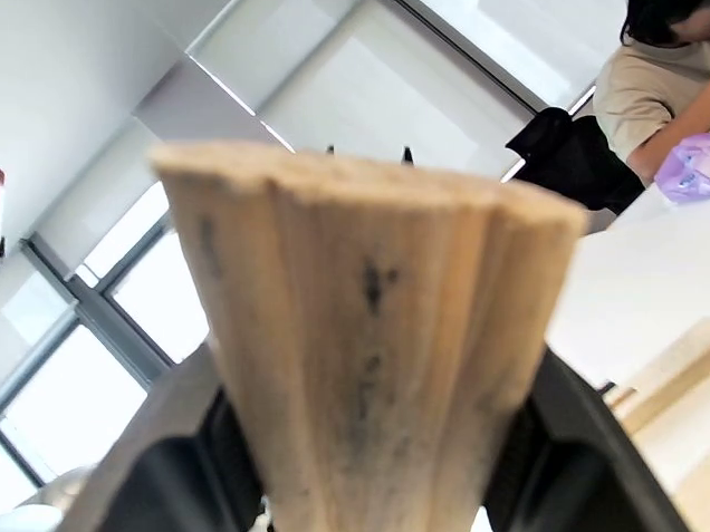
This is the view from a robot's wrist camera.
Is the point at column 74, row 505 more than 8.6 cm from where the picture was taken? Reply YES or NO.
NO
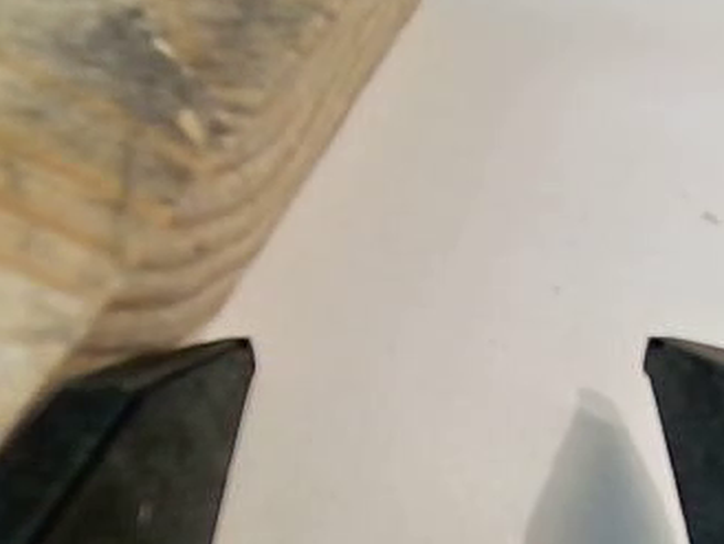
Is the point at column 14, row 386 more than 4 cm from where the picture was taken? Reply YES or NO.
YES
